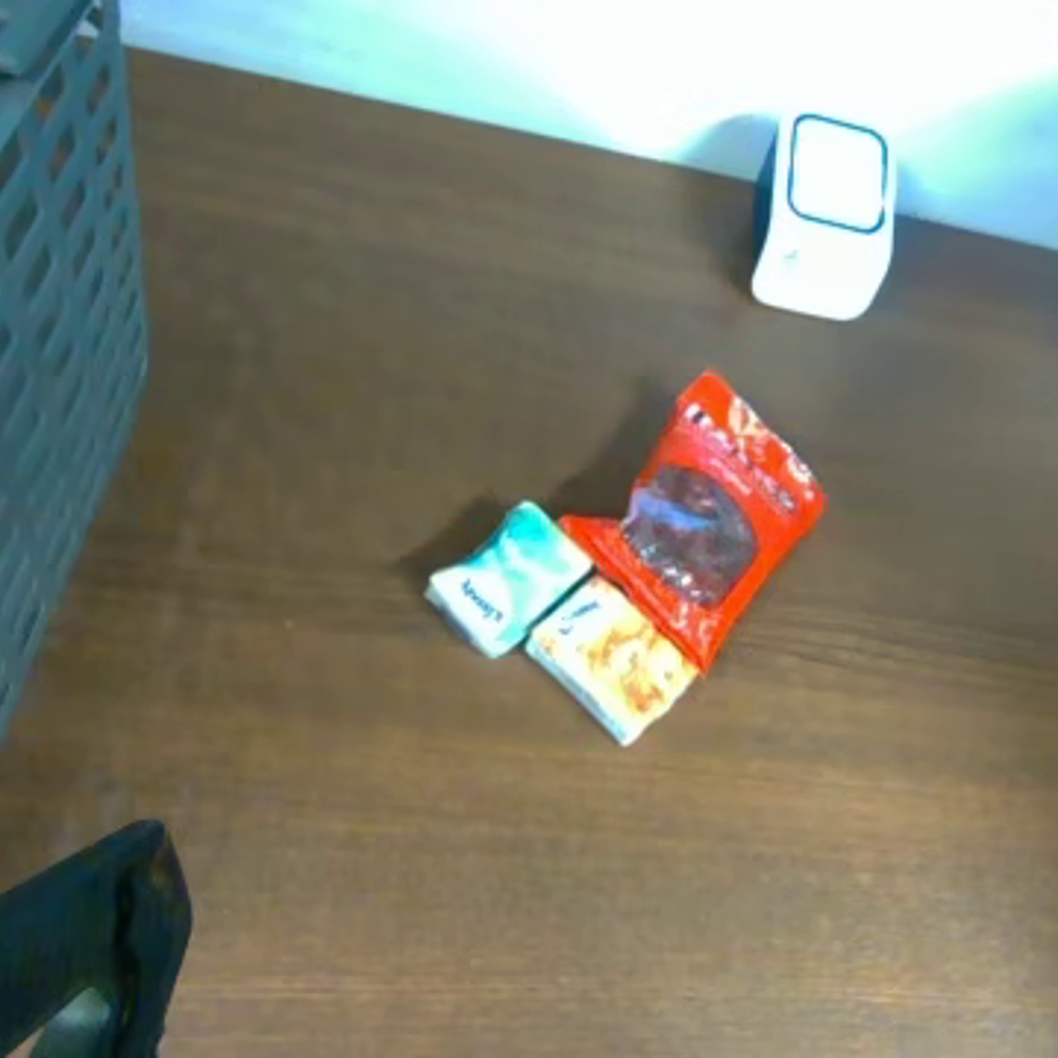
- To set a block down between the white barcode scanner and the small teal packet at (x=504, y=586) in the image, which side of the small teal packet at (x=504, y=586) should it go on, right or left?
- right
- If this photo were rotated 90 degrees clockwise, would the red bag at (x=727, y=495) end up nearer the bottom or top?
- bottom
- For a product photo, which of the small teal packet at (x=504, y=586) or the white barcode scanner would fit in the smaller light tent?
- the small teal packet
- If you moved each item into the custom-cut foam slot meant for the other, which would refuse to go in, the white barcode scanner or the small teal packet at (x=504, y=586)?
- the white barcode scanner
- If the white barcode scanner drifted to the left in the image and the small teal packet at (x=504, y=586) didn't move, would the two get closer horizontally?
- yes
